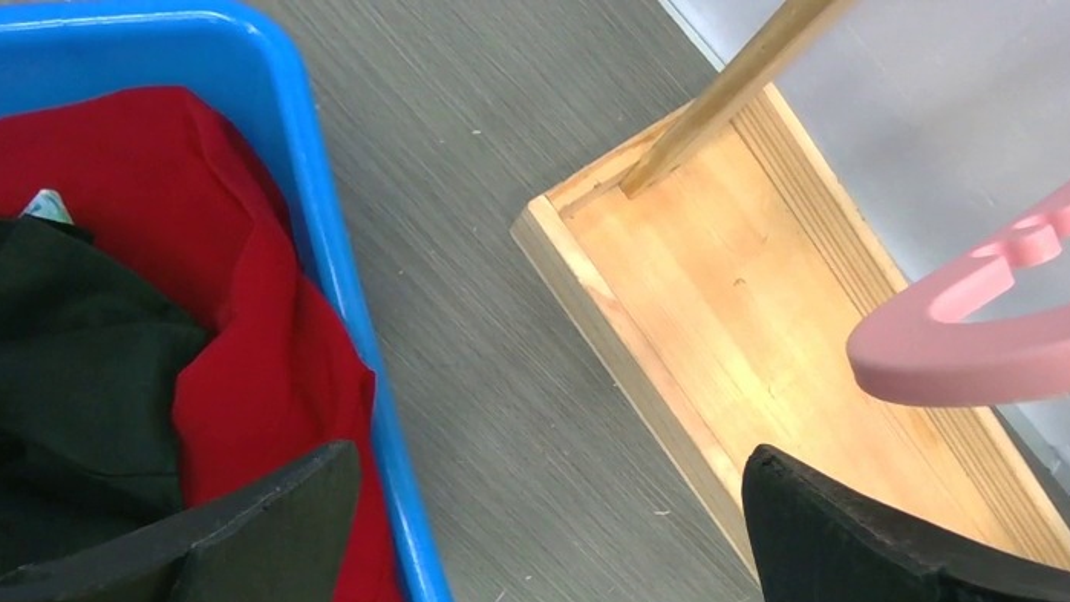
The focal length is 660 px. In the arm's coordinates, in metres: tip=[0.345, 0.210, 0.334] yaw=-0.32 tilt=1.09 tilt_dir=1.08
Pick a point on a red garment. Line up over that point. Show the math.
Red garment: at (153, 169)
Where the gripper would land: (405, 487)
Offset right in the picture ≈ -0.143 m
Offset up in the picture ≈ 0.154 m
Picture right, in the arm's axes = (cos(yaw), sin(yaw)) = (cos(-0.32), sin(-0.32)) = (0.949, -0.315)
Picture up, in the arm's axes = (-sin(yaw), cos(yaw)) = (0.315, 0.949)
Move = offset right · picture right + offset up · picture up = -0.143 · (0.949, -0.315) + 0.154 · (0.315, 0.949) = (-0.087, 0.191) m
Target = tip + move = (0.345, 0.210) + (-0.087, 0.191) = (0.258, 0.401) m
Distance to move = √((-0.087)² + 0.191²) = 0.210 m
Lined up before moving (within 0.02 m)? 0.210 ≥ 0.02, so no
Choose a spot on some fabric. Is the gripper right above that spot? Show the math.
Fabric: at (58, 345)
Where the gripper would land: (405, 487)
Offset right in the picture ≈ -0.158 m
Offset up in the picture ≈ 0.053 m
Picture right, in the arm's axes = (cos(yaw), sin(yaw)) = (cos(-0.32), sin(-0.32)) = (0.949, -0.315)
Picture up, in the arm's axes = (-sin(yaw), cos(yaw)) = (0.315, 0.949)
Move = offset right · picture right + offset up · picture up = -0.158 · (0.949, -0.315) + 0.053 · (0.315, 0.949) = (-0.133, 0.100) m
Target = tip + move = (0.345, 0.210) + (-0.133, 0.100) = (0.212, 0.310) m
Distance to move = √((-0.133)² + 0.100²) = 0.166 m
Lined up (within 0.02 m)? 0.166 ≥ 0.02, so no
